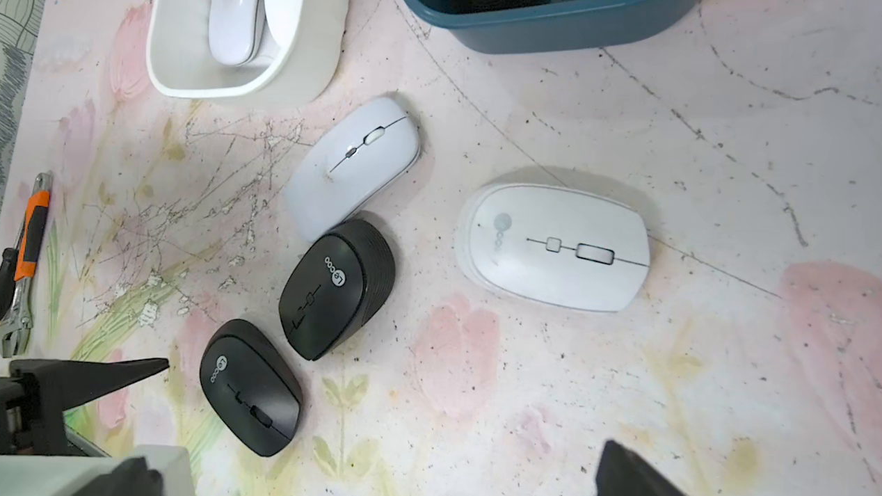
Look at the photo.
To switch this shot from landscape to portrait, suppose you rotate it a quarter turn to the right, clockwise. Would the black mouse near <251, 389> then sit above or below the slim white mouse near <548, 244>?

above

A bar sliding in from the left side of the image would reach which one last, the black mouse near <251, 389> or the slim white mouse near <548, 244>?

the slim white mouse

